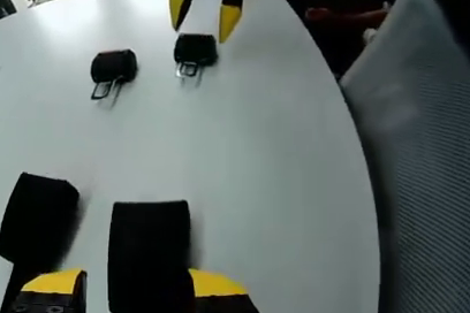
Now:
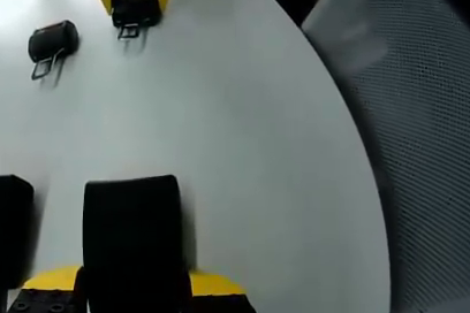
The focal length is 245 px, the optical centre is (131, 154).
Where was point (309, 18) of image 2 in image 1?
[348, 74]
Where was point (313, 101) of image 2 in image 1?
[337, 157]
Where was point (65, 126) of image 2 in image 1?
[115, 145]
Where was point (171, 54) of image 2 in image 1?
[217, 96]
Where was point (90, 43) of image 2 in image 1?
[147, 73]
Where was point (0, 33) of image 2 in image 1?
[62, 45]
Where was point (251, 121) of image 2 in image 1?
[276, 168]
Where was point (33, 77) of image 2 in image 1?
[93, 97]
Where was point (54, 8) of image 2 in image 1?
[117, 31]
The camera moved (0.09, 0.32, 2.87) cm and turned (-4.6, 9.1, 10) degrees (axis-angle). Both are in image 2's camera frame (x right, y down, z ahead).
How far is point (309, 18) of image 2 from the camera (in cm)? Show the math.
Match in image 1: (348, 74)
Lens distortion: too large to triangulate
Depth by eye ≈ 20.0 cm
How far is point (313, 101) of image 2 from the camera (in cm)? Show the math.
Match in image 1: (337, 157)
Lens distortion: too large to triangulate
Depth by eye ≈ 16.8 cm
